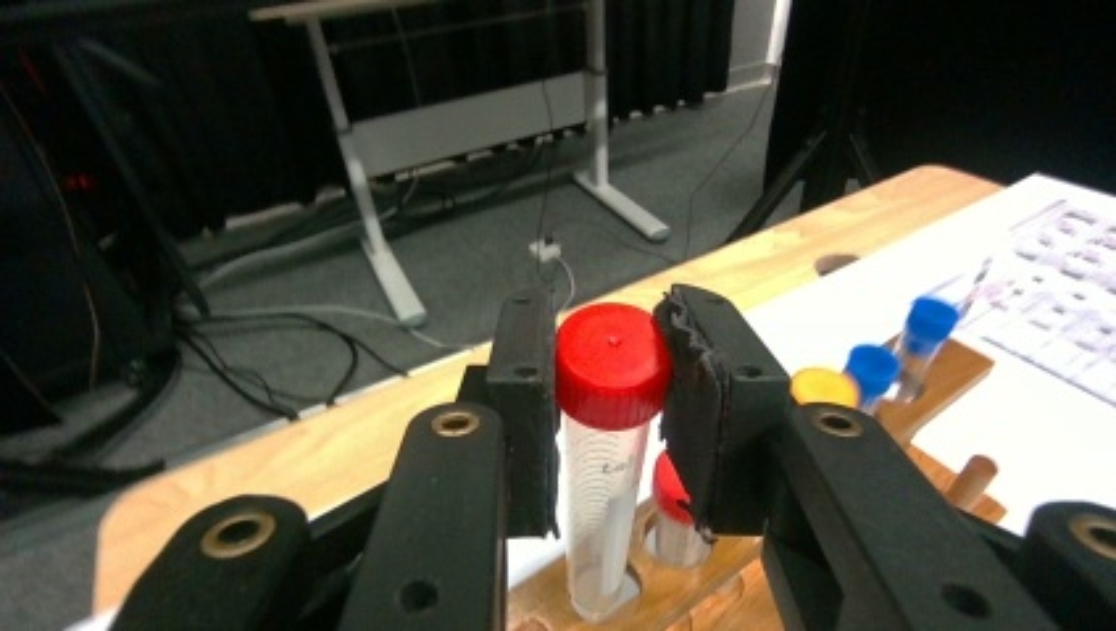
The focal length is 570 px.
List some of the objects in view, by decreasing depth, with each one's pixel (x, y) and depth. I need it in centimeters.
- black curtain: [219, 116], 169.5 cm
- grey metal table frame: [409, 308], 142.2 cm
- black curtain: [1001, 90], 105.0 cm
- wooden tube rack: [730, 590], 24.1 cm
- blue-capped tube: [930, 322], 21.1 cm
- blue-capped tube: [875, 369], 19.4 cm

